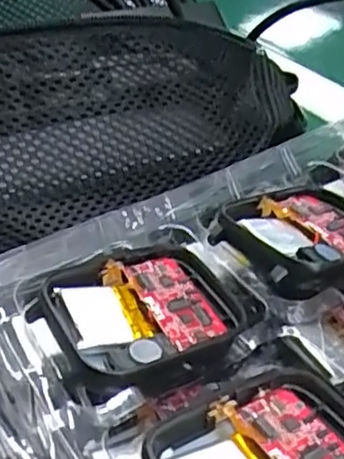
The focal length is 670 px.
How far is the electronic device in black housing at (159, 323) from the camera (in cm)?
16.2
